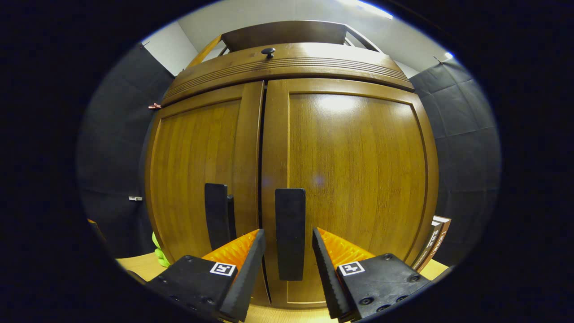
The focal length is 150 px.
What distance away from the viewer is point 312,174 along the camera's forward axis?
6.68 inches

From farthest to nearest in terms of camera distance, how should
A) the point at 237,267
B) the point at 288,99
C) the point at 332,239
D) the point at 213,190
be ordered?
1. the point at 288,99
2. the point at 213,190
3. the point at 332,239
4. the point at 237,267

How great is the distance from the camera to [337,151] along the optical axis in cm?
16.9

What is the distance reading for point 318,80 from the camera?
183 millimetres

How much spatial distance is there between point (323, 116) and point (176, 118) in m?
0.275

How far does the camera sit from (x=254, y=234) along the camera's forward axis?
13.1 cm

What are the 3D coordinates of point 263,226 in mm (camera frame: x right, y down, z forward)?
(-31, 91, 170)

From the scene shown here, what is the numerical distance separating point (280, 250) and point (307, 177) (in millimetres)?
103

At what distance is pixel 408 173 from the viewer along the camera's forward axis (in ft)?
0.493

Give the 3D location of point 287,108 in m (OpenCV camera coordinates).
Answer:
(0.000, -0.086, 0.182)

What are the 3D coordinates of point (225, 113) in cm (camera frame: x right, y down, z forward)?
(-9.7, -9.1, 19.7)

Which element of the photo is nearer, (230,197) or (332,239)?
(332,239)

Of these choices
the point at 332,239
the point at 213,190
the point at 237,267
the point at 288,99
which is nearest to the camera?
the point at 237,267

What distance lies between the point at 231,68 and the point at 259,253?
340 mm

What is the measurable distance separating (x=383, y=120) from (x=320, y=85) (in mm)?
109

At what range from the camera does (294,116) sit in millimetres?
181

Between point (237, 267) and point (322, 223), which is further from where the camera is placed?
point (322, 223)

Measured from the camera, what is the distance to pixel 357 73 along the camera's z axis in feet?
0.582

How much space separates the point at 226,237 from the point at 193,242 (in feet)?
0.385

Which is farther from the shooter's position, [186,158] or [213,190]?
[186,158]

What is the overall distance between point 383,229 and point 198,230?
0.281m

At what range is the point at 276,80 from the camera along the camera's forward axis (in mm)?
191

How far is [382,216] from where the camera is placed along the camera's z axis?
0.150 metres
